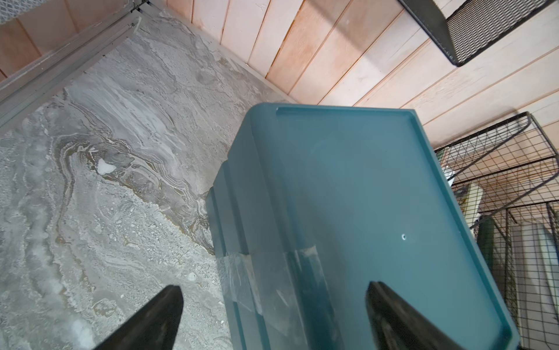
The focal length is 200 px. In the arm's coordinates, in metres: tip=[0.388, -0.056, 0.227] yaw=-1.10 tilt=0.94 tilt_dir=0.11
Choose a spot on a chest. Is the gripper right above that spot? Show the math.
Chest: at (348, 197)
Going straight down, the gripper lands at: (207, 274)
Gap right in the image ≈ 0.047 m
Gap up in the image ≈ 0.047 m
Image right, in the arm's axes = (cos(yaw), sin(yaw)) = (cos(-1.10), sin(-1.10)) = (0.454, -0.891)
Image up, in the arm's axes = (-sin(yaw), cos(yaw)) = (0.891, 0.454)
Move = gap right * image right + gap up * image up = 0.047 * (0.454, -0.891) + 0.047 * (0.891, 0.454) = (0.063, -0.021) m
Goal = tip + move = (0.388, -0.056) + (0.063, -0.021) = (0.451, -0.077) m
Distance to move = sqrt(0.063^2 + (-0.021)^2) = 0.066 m
Lined up (within 0.02 m)? 0.066 >= 0.02, so no
